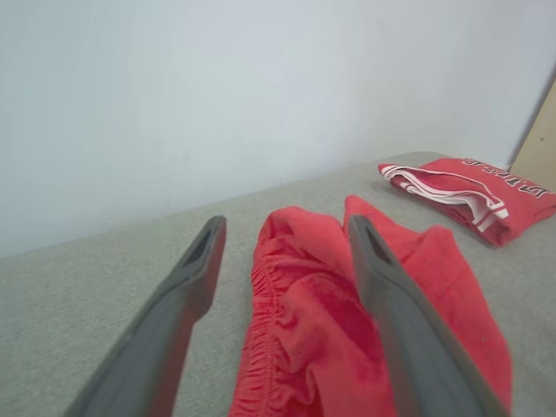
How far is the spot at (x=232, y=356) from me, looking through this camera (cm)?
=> 20.2 cm
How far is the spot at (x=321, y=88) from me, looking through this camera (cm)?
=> 55.3 cm
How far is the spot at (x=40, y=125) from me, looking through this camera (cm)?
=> 36.6 cm
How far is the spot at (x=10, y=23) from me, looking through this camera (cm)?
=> 31.2 cm
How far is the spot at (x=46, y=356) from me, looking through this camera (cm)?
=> 18.9 cm
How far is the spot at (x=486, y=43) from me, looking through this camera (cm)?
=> 70.8 cm
